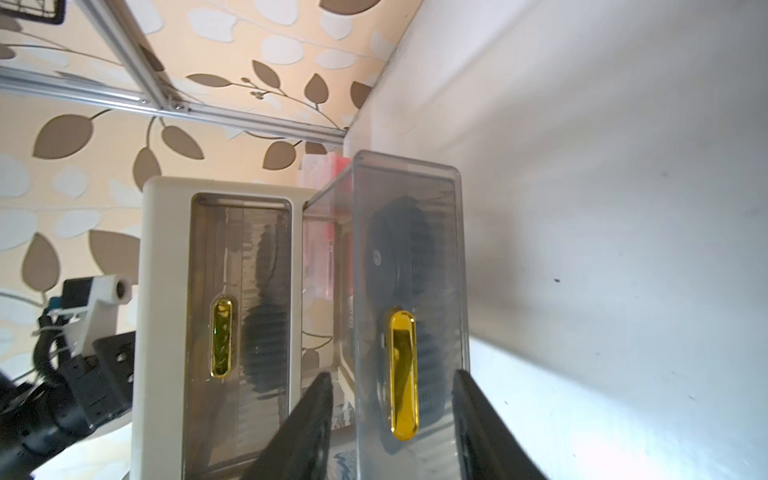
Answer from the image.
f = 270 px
What depth would a depth sensor at the camera report for the gold handle at (403, 374)? -> 4.7 inches
